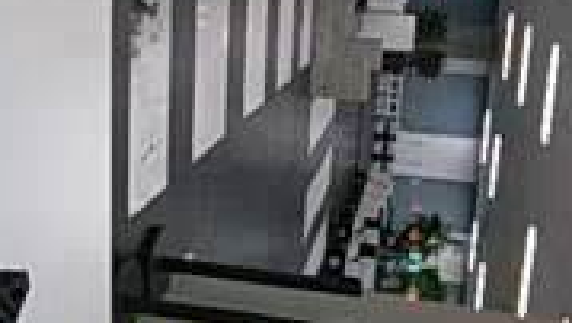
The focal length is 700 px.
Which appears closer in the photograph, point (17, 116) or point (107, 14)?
point (17, 116)

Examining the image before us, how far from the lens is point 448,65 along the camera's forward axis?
11.891 meters

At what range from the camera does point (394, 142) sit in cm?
1246.6

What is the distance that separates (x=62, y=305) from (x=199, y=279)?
270.0 cm

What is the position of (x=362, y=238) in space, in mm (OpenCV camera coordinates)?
(1110, 1085, 10270)

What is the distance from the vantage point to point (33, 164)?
562mm

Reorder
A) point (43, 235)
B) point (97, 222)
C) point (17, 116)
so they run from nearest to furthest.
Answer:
point (17, 116) → point (43, 235) → point (97, 222)

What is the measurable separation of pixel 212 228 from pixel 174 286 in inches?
27.89

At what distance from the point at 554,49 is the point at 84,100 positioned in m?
8.516

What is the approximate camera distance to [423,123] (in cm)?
1222.1

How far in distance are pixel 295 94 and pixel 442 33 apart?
6.539 metres

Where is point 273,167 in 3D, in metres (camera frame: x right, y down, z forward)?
(-0.099, 0.036, 5.393)

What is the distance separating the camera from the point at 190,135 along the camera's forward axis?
3.317m

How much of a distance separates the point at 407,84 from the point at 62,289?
467.58 inches

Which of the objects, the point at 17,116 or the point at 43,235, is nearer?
the point at 17,116

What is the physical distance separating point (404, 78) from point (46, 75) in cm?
1191.4

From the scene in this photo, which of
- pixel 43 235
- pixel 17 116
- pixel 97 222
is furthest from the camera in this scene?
pixel 97 222

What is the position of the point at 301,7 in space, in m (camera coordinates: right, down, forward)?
(0.136, -1.317, 5.824)

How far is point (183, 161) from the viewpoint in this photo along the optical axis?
326.3cm

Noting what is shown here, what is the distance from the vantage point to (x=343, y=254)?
9641mm

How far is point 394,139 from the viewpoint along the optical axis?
12440mm

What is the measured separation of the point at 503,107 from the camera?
441.15 inches
